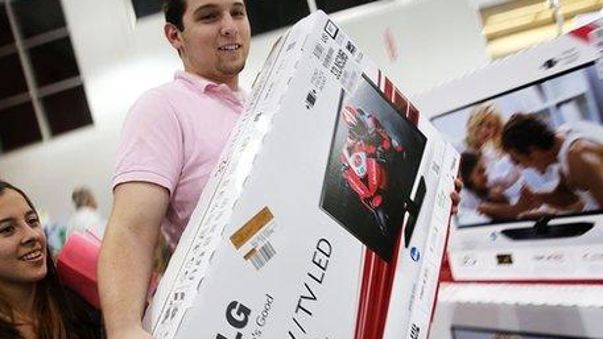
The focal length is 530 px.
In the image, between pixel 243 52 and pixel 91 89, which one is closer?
pixel 243 52

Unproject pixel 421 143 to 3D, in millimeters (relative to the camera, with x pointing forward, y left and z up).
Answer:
(1056, -239, 52)

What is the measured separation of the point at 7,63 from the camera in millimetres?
6968

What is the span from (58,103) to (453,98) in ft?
21.2

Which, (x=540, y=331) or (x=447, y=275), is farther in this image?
(x=447, y=275)

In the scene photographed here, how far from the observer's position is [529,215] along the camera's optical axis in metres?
1.24

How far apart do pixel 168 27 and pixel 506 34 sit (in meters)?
6.85

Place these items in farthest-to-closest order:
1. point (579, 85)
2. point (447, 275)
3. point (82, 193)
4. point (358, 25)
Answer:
point (358, 25) → point (82, 193) → point (447, 275) → point (579, 85)

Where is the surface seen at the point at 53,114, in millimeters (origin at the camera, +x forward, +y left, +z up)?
(6824, 3213, 715)

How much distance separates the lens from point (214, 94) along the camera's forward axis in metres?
1.07

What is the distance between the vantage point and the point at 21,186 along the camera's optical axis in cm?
668

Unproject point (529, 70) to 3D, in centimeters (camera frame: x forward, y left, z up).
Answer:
(116, -50, 21)

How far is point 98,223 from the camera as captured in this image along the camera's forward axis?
187 inches

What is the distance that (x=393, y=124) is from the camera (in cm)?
100

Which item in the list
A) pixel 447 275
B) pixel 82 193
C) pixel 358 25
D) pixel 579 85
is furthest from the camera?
pixel 358 25

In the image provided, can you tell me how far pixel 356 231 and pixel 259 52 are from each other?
5814 millimetres

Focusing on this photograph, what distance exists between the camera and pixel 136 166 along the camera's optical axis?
88 cm

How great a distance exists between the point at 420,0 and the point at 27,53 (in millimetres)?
5035

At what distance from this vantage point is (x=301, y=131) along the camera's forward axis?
823mm

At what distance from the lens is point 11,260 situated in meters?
1.20

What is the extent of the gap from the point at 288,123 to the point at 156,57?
598 centimetres

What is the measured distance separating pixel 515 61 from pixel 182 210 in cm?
80

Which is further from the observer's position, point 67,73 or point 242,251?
point 67,73
